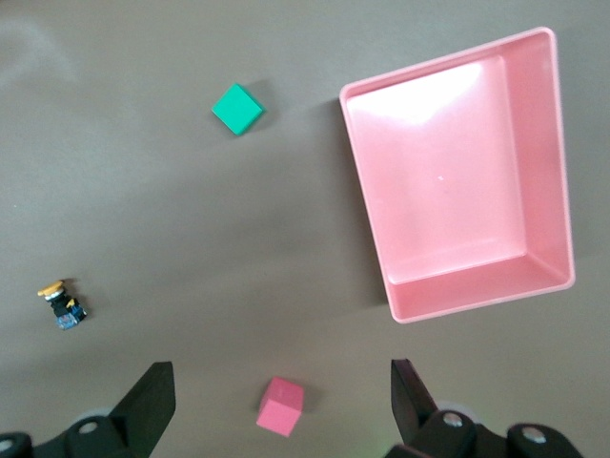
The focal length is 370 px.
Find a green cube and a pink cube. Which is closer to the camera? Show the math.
Green cube: at (238, 109), depth ≈ 49.0 cm
Pink cube: at (280, 409), depth ≈ 62.0 cm
Comparison: 49.0 < 62.0
Answer: green cube
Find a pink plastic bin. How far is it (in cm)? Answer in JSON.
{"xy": [456, 135], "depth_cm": 52.5}
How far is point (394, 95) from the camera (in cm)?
51.3
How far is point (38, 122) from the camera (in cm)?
55.3
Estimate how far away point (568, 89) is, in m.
0.499
